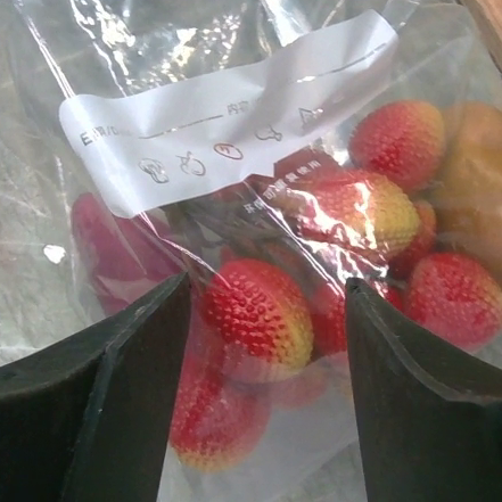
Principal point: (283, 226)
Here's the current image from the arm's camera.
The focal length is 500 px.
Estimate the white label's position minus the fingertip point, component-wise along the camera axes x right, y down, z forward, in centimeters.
(-2.8, -4.4, 0.2)
